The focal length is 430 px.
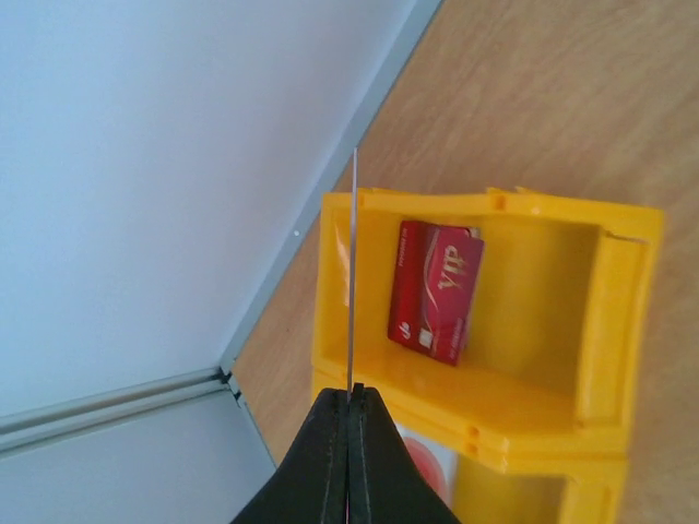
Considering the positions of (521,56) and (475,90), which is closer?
(521,56)

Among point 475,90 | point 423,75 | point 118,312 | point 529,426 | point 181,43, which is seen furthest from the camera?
point 118,312

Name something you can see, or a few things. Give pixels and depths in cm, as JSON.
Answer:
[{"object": "yellow bin", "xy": [612, 317], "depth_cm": 19.8}]

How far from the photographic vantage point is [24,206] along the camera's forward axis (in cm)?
27.4

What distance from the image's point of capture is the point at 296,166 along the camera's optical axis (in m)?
0.384

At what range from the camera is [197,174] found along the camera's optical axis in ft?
1.083

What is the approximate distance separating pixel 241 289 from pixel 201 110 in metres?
0.231

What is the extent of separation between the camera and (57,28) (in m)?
0.217

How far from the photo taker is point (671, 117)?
210 mm

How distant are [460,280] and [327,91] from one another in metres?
0.184

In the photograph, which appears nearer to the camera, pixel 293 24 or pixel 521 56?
pixel 521 56

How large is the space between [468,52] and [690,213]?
0.165 meters

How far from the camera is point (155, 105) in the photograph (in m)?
0.273

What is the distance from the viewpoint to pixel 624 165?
0.738 feet

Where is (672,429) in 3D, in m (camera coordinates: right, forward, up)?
(0.165, 0.215, -0.087)

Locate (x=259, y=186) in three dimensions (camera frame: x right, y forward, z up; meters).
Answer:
(-0.076, 0.375, 0.064)

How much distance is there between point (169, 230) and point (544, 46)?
0.994ft

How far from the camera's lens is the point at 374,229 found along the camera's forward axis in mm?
296
